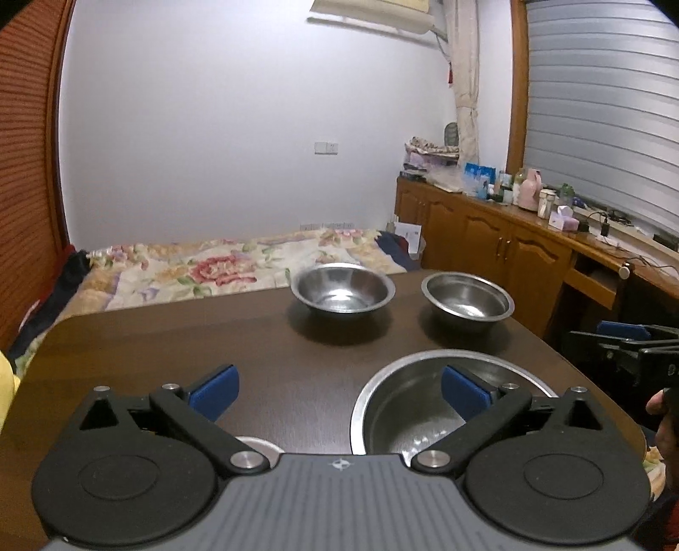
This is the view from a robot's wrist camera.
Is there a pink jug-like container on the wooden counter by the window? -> Yes, there is.
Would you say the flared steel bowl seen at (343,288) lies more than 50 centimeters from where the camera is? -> nope
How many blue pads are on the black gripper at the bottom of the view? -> There are two blue pads on it.
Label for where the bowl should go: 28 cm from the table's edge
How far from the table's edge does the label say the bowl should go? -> The label says the bowl should go 28 cm from the table's edge.
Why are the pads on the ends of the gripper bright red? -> They're blue, not red.
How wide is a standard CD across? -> A standard CD is 12 cm across.
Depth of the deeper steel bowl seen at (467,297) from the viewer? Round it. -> roughly 43 centimeters
